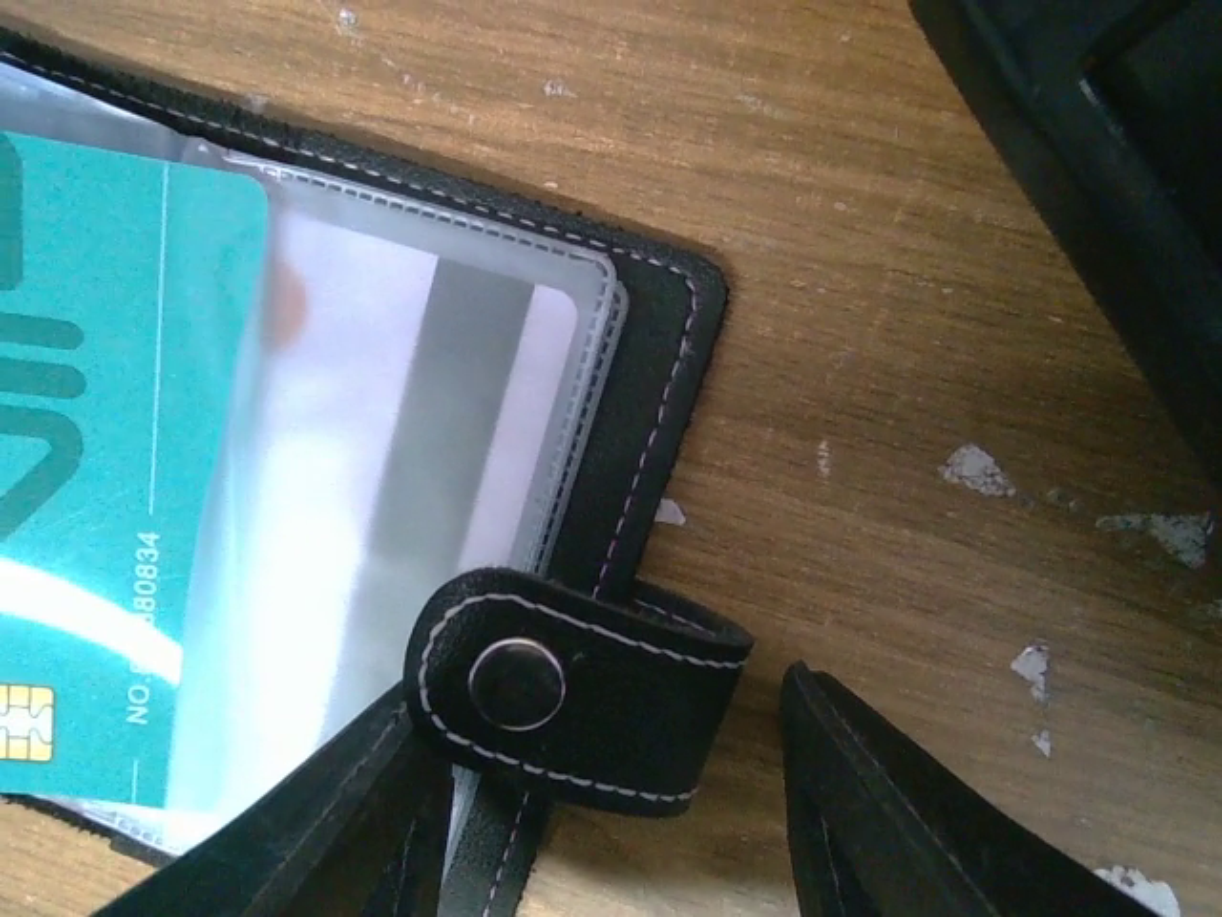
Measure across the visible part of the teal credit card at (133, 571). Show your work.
Actual size ~ 8.5 cm
Opposite edges: (133, 157), (133, 801)
Size in pixels = 801 - 157 = 644 px
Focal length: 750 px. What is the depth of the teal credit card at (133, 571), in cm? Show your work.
Distance from the camera = focal length * actual size / size in pixels = 750 * 8.5 / 644 = 9.9 cm
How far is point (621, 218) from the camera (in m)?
0.096
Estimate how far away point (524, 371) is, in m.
0.092
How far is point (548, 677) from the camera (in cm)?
7.6
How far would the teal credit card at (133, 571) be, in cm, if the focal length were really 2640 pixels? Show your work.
Distance from the camera = focal length * actual size / size in pixels = 2640 * 8.5 / 644 = 34.8 cm
